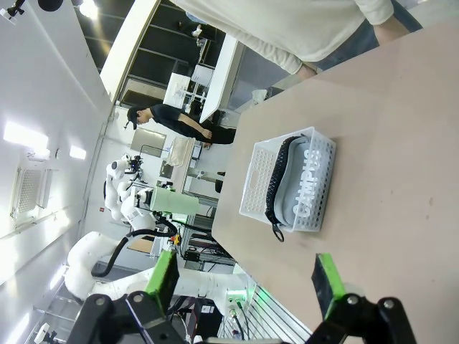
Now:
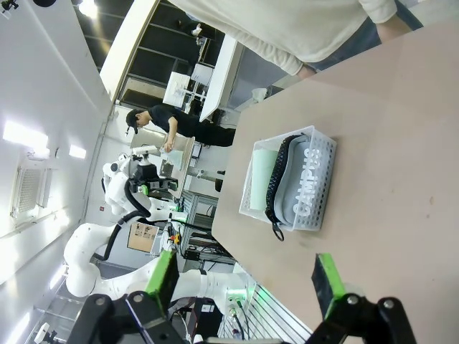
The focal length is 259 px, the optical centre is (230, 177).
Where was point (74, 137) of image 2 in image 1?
[74, 137]
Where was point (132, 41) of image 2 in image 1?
[132, 43]
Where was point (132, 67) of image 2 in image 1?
[132, 68]
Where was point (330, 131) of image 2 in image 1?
[329, 132]
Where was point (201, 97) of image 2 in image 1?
[202, 98]
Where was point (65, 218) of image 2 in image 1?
[65, 218]
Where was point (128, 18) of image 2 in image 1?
[128, 20]
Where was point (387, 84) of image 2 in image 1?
[387, 85]
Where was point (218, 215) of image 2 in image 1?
[218, 216]
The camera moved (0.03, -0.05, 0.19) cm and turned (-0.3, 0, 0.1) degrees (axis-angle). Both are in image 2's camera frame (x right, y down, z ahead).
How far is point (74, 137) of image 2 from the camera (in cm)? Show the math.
Match in image 1: (74, 137)
Lens distortion: too large to triangulate
Depth: about 343.4 cm
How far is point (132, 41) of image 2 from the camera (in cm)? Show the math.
Match in image 1: (132, 43)
Lens distortion: too large to triangulate
Depth: about 444.1 cm
